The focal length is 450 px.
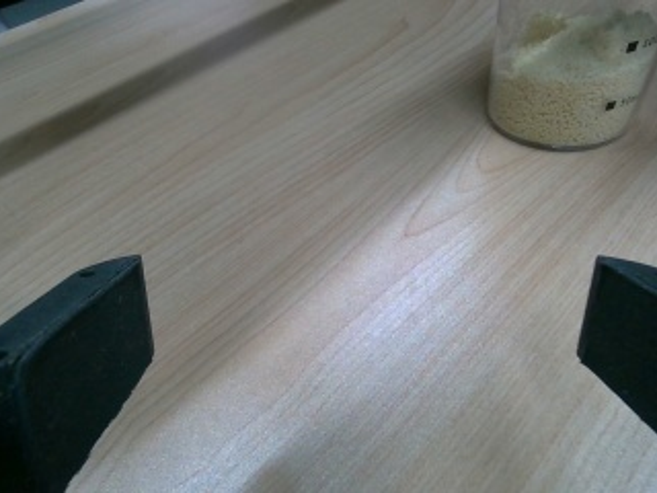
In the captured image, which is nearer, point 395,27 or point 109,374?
point 109,374

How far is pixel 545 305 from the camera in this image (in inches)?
5.29

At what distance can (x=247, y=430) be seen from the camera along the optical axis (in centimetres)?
12.1

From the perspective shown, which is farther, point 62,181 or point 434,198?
point 62,181

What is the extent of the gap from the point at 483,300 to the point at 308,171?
94 millimetres

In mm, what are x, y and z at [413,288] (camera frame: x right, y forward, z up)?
(27, 145, -14)

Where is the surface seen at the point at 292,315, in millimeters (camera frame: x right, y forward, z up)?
(-12, 144, -22)

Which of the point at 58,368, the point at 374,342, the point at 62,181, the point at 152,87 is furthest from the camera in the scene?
the point at 152,87

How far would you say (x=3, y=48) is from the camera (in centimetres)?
37.1

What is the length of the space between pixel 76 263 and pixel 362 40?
0.692 ft

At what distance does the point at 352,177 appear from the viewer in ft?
0.62

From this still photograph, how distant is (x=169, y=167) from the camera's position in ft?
0.70

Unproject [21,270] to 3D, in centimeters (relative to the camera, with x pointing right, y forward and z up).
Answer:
(-12.6, 17.8, -1.0)

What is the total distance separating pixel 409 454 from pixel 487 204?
9.5 cm

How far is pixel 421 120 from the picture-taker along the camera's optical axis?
210mm

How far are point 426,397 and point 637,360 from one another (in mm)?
60

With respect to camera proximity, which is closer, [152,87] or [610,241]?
[610,241]

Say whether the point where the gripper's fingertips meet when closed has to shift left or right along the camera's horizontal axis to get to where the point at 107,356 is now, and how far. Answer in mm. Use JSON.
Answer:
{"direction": "left", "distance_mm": 45}

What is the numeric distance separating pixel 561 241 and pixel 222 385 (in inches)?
4.67

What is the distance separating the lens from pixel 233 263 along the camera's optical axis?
6.45 inches

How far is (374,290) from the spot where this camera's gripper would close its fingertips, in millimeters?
35

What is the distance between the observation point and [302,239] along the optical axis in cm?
16.8

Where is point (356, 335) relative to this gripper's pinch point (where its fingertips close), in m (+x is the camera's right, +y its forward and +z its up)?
(0.001, 0.022, -0.019)

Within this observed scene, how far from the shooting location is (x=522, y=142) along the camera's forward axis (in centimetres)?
18.8

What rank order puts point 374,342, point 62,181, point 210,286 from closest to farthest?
point 374,342, point 210,286, point 62,181

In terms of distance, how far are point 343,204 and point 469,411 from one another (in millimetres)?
91

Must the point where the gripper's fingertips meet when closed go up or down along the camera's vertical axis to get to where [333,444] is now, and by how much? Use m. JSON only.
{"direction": "down", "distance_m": 0.044}
